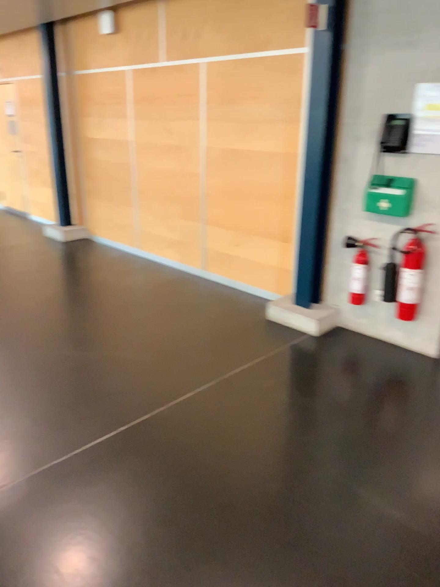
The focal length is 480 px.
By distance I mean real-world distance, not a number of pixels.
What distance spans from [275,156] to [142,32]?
197cm

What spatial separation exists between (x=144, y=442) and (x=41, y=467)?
504 millimetres

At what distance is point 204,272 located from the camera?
4949 millimetres

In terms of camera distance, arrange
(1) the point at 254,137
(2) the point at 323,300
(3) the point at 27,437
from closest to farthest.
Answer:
(3) the point at 27,437 → (2) the point at 323,300 → (1) the point at 254,137

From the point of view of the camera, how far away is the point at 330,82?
3.43 m

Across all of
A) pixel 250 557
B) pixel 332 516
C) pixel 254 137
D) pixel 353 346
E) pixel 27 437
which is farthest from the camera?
pixel 254 137

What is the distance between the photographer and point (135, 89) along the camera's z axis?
497 cm

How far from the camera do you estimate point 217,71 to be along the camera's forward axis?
425cm

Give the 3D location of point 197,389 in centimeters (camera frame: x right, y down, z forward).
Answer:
(-14, 64, 300)

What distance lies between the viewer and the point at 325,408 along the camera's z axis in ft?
9.25

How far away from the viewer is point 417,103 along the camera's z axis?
311cm

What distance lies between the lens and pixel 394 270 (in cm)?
351

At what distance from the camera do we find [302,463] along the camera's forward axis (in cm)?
237

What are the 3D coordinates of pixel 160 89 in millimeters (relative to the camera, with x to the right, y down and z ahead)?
(-572, -1927, 4727)

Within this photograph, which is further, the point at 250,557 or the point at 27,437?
the point at 27,437

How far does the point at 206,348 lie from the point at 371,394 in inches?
46.7

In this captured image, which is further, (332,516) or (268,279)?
(268,279)

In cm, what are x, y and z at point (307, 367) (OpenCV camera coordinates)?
(60, 54, 329)

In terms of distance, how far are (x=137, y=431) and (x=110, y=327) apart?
1404 millimetres

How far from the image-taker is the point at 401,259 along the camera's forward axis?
3275 mm

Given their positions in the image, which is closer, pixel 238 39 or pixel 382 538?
pixel 382 538

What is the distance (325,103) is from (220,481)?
2628 mm

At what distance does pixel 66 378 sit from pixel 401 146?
267 centimetres
